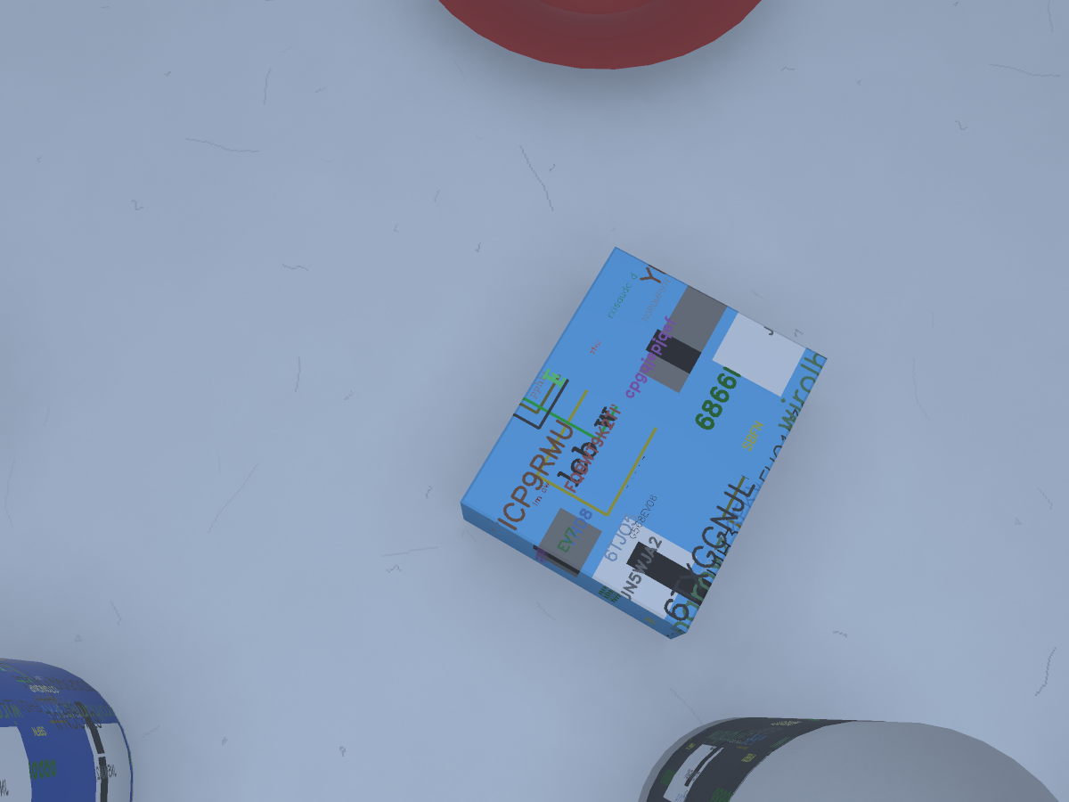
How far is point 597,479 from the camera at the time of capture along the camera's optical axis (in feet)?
0.926

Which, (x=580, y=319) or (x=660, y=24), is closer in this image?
(x=580, y=319)

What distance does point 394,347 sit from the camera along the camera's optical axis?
1.058 ft

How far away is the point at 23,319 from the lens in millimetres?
322

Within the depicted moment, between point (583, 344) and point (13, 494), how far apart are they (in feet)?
0.592

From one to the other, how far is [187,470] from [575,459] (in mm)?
122

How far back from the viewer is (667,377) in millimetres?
292

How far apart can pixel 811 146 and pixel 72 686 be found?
29.0 centimetres

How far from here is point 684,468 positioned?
0.284m

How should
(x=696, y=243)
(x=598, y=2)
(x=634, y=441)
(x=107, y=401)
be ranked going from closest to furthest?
(x=634, y=441) → (x=107, y=401) → (x=696, y=243) → (x=598, y=2)

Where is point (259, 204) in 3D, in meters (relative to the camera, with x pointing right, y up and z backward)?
(-0.093, 0.067, -0.336)

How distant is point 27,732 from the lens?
22.5 centimetres

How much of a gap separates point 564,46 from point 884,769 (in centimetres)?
26.0

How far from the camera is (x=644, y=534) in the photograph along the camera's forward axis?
0.912 feet

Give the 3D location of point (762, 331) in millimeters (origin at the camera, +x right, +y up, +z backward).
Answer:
(68, 21, -297)

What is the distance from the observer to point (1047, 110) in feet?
1.170

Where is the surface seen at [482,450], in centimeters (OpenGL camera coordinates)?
(-1.6, -1.6, -31.3)

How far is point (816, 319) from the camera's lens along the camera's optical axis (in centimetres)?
33.0

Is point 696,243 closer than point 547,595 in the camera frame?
No

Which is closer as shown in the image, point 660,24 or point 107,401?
point 107,401

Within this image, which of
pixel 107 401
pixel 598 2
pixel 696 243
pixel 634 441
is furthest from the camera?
pixel 598 2

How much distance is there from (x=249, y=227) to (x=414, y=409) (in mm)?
85

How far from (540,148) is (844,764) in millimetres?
238
